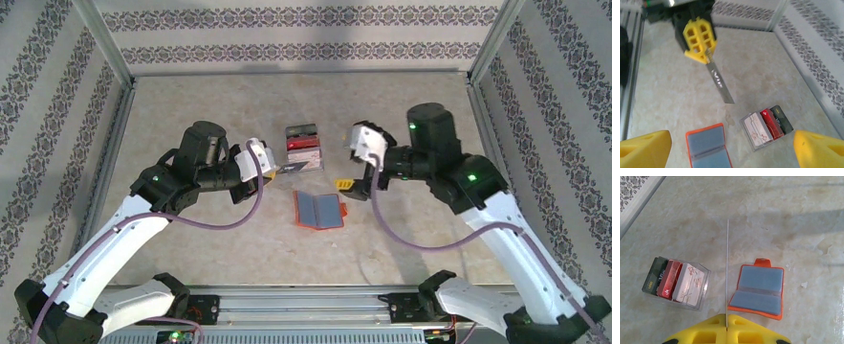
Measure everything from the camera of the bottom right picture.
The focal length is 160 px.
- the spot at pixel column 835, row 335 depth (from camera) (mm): 290
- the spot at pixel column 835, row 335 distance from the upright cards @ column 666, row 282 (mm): 349
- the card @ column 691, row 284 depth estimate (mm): 364
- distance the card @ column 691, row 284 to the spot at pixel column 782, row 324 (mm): 214
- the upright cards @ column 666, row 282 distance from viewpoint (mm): 340
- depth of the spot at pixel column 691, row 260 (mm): 439
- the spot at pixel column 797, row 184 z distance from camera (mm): 500
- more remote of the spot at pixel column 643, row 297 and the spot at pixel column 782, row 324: spot at pixel column 643, row 297
